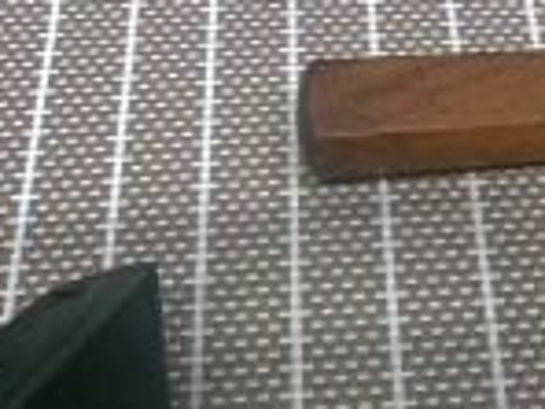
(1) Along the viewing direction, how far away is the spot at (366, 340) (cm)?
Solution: approx. 10.4 centimetres
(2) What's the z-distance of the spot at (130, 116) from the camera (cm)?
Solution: approx. 13.0 centimetres
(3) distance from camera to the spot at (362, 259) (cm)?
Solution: approx. 11.0 centimetres
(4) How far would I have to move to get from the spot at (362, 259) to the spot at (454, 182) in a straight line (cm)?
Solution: approx. 1.8 centimetres
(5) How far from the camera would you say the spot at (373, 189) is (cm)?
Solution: approx. 11.6 centimetres
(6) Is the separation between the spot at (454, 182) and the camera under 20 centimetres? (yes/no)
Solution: yes
